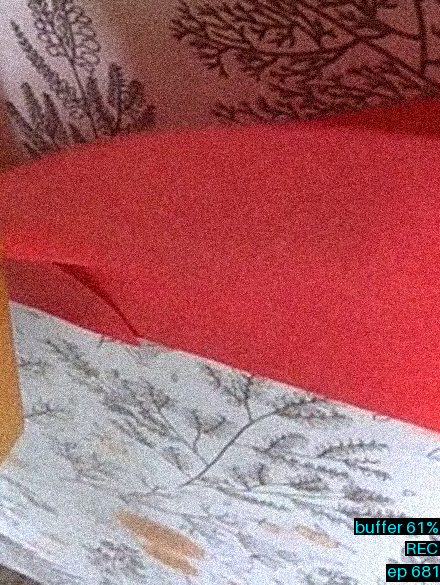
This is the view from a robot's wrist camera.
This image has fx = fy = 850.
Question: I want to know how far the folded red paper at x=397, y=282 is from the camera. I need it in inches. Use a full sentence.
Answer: The estimated depth of the folded red paper at x=397, y=282 from the camera is 4.6 in.

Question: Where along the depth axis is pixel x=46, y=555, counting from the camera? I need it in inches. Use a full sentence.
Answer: The picture puts pixel x=46, y=555 at a depth of 21.1 in.

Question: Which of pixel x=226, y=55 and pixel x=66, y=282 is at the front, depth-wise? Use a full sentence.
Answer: Of pixel x=66, y=282 and pixel x=226, y=55, the one nearer the lens is pixel x=226, y=55.

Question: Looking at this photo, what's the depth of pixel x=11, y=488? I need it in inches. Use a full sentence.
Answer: Measured from the camera, pixel x=11, y=488 is 15.7 in away.

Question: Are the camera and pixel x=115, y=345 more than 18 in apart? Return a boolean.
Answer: false

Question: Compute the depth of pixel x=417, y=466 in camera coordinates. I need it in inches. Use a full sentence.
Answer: Pixel x=417, y=466 sits 7.2 in from the camera.

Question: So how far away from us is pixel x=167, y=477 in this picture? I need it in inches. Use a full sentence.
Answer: The estimated depth of pixel x=167, y=477 from the camera is 10.8 in.

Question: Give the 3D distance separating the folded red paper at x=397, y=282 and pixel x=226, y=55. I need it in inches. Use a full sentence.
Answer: Measured in 3D, the distance from the folded red paper at x=397, y=282 to pixel x=226, y=55 is 1.6 in.

